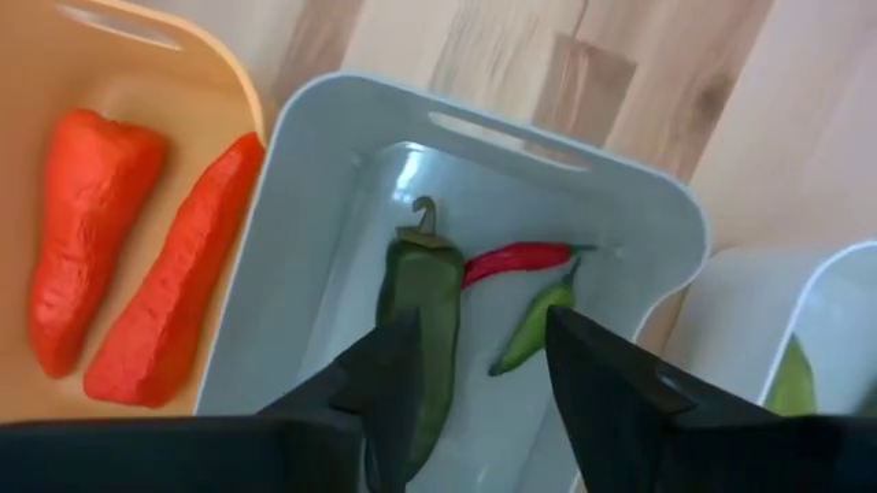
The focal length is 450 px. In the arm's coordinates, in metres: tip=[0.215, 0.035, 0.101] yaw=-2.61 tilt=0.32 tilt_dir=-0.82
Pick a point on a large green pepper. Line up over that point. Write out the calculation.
Large green pepper: at (421, 285)
Going straight down, the gripper lands at: (481, 282)
Gap right in the picture ≈ -0.026 m
Gap up in the picture ≈ 0.001 m
Picture right, in the arm's axes = (cos(yaw), sin(yaw)) = (cos(-2.61), sin(-2.61)) = (-0.862, -0.507)
Picture up, in the arm's axes = (-sin(yaw), cos(yaw)) = (0.507, -0.862)
Move = gap right × picture right + gap up × picture up = -0.026 × (-0.862, -0.507) + 0.001 × (0.507, -0.862) = (0.023, 0.012) m
Goal = tip + move = (0.215, 0.035) + (0.023, 0.012) = (0.238, 0.047) m
Distance to move = √(0.023² + 0.012²) = 0.026 m
Lined up to begin with (within 0.02 m)? 0.026 ≥ 0.02, so no
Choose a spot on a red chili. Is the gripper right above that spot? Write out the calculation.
Red chili: at (525, 255)
Going straight down, the gripper lands at: (481, 282)
Gap right in the picture ≈ 0.021 m
Gap up in the picture ≈ 0.013 m
Picture right, in the arm's axes = (cos(yaw), sin(yaw)) = (cos(-2.61), sin(-2.61)) = (-0.862, -0.507)
Picture up, in the arm's axes = (-sin(yaw), cos(yaw)) = (0.507, -0.862)
Move = gap right × picture right + gap up × picture up = 0.021 × (-0.862, -0.507) + 0.013 × (0.507, -0.862) = (-0.012, -0.022) m
Goal = tip + move = (0.215, 0.035) + (-0.012, -0.022) = (0.203, 0.013) m
Distance to move = √((-0.012)² + (-0.022)²) = 0.025 m
Lined up (within 0.02 m)? 0.025 ≥ 0.02, so no
